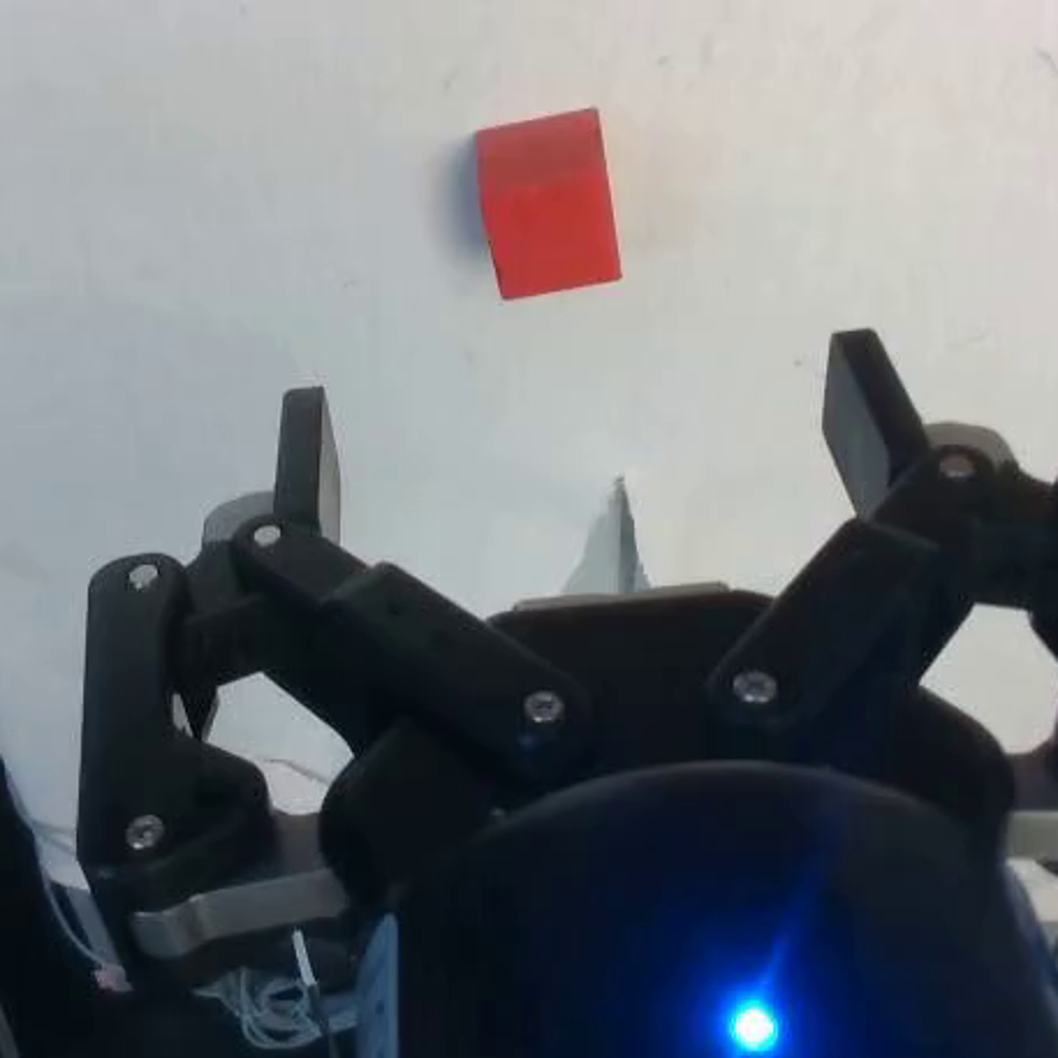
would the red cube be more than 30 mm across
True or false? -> True
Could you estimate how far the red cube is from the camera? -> Roughly 529 mm
